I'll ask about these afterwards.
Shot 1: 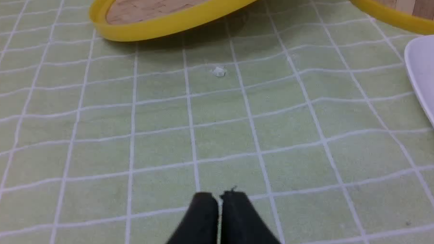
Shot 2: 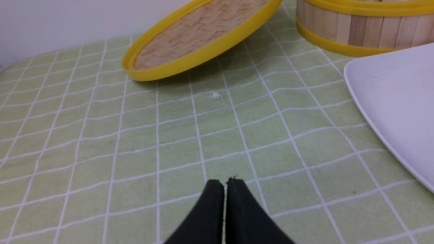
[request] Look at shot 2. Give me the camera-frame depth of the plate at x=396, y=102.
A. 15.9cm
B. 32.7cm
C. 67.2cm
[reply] B
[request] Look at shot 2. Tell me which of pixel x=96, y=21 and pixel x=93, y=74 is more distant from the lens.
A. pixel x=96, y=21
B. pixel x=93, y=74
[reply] A
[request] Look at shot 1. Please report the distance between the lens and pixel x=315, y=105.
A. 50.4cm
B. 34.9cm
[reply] B
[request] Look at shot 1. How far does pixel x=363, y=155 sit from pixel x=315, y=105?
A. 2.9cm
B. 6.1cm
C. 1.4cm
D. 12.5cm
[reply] B
